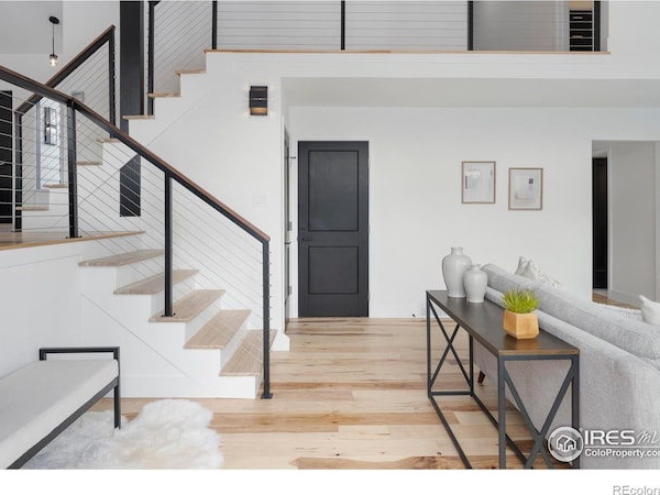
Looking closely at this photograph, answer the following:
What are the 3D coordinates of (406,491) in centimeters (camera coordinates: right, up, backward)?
(29, -93, -165)

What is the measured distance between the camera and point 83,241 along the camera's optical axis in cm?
303

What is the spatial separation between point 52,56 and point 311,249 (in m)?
3.90

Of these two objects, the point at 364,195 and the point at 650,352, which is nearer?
the point at 650,352

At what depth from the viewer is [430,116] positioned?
5.41 meters

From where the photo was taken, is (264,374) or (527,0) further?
(527,0)

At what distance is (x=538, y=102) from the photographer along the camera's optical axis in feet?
16.9

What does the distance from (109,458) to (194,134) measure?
302 centimetres

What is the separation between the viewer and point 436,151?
17.9ft

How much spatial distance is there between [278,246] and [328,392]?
5.34ft

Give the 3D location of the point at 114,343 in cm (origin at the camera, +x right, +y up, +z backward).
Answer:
(-151, -68, -305)

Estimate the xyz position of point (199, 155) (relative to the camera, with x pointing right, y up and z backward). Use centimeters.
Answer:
(-128, 91, -428)

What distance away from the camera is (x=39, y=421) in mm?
1678

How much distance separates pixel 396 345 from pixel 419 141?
263 centimetres

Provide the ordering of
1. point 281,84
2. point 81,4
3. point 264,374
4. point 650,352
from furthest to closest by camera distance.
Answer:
point 81,4 → point 281,84 → point 264,374 → point 650,352

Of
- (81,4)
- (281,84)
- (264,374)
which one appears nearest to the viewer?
(264,374)

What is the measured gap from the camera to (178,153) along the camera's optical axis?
14.0 ft

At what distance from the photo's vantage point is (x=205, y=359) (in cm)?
305

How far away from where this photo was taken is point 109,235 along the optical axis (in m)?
3.33

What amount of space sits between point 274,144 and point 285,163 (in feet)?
2.15

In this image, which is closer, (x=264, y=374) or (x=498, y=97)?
(x=264, y=374)

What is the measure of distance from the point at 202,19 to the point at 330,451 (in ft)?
16.9

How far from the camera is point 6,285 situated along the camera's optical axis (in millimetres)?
2258
